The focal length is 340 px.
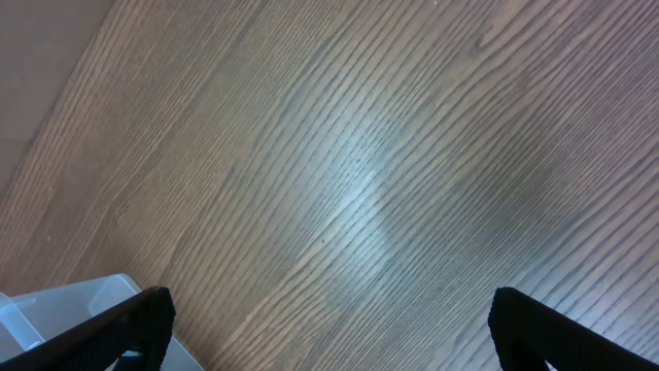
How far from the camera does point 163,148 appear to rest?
0.396 m

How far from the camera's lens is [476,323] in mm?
311

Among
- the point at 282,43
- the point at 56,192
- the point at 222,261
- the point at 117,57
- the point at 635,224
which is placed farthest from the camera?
the point at 56,192

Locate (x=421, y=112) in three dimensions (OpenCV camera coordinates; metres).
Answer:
(0.091, -0.068, 0.318)

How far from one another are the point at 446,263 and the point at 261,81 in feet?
0.869

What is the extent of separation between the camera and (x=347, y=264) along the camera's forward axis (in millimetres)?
342

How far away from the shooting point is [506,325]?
0.085 meters

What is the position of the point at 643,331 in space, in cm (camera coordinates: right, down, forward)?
(26.5, 12.3, 27.8)

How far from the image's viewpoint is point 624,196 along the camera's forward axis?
27.8cm

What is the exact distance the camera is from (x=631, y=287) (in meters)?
0.279

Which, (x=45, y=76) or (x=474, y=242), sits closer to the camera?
(x=474, y=242)

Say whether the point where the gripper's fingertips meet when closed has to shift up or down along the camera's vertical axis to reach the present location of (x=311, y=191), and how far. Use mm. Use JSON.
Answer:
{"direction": "up", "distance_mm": 28}

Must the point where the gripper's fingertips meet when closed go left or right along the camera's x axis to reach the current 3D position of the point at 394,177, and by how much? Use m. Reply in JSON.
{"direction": "right", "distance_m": 0.067}

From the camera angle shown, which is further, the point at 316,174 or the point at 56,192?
the point at 56,192

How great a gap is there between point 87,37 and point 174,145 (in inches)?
7.38

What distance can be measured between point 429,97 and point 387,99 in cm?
4.0

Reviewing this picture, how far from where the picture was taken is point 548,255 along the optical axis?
29.4cm

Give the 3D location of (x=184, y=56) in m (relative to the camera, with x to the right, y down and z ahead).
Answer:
(-0.164, -0.148, 0.384)

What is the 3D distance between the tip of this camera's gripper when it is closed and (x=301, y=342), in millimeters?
297

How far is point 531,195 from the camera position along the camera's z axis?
0.972 feet

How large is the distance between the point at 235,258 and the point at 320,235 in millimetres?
105

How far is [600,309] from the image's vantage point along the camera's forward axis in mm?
285

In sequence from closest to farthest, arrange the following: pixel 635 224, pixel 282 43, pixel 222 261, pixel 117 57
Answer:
pixel 635 224 < pixel 282 43 < pixel 222 261 < pixel 117 57

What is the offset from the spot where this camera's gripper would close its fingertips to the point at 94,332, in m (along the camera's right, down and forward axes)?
(-0.047, -0.004, -0.027)

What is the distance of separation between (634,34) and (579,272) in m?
0.203

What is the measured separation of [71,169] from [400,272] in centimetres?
43.4

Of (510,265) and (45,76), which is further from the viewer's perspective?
(45,76)
